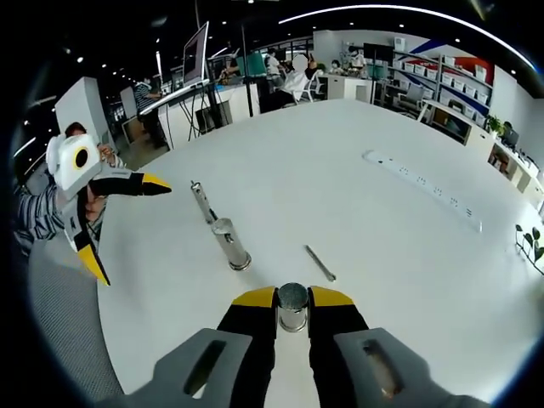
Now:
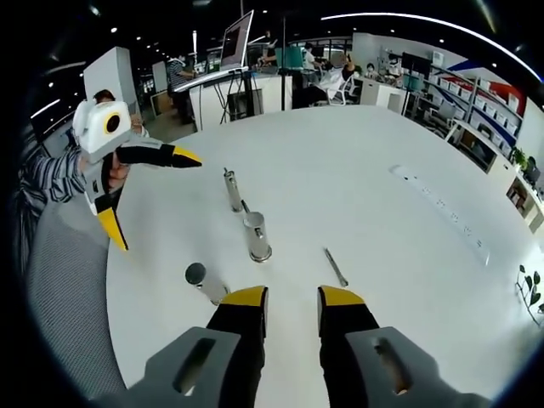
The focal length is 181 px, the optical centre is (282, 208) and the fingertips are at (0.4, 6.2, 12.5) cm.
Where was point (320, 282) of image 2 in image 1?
[306, 281]
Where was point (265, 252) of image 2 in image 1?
[244, 259]
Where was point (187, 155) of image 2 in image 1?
[156, 182]
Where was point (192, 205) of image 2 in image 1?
[170, 225]
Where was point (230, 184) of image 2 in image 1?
[198, 195]
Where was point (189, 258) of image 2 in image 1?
[172, 278]
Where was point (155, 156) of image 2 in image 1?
[126, 186]
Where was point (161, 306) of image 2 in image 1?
[154, 330]
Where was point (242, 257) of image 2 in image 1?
[222, 268]
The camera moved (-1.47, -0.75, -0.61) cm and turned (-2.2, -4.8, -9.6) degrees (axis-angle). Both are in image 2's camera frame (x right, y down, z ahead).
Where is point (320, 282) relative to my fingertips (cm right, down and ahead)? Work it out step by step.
Match in image 1: (306, 281)
Lens distortion: too large to triangulate
Depth: about 18.3 cm
Right of the camera: about 4.2 cm
Down from the camera: about 8.1 cm
From the fingertips = (right, down, depth) - fingertips = (4.2, 8.1, 18.3) - (0.4, 6.2, 12.5) = (3.8, 1.9, 5.8) cm
Between the fingers? no
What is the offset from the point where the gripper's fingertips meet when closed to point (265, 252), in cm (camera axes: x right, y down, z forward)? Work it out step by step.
Match in image 1: (244, 259)
Lens distortion: too large to triangulate
Depth: about 19.3 cm
Right of the camera = (x - centre x) * depth / focal length = (265 - 282) * 19.3 / 181 = -1.8 cm
Down from the camera = (y - centre y) * depth / focal length = (252 - 208) * 19.3 / 181 = 4.7 cm
From the fingertips = (right, down, depth) - fingertips = (-1.8, 4.7, 19.3) - (0.4, 6.2, 12.5) = (-2.2, -1.5, 6.8) cm
Between the fingers? no
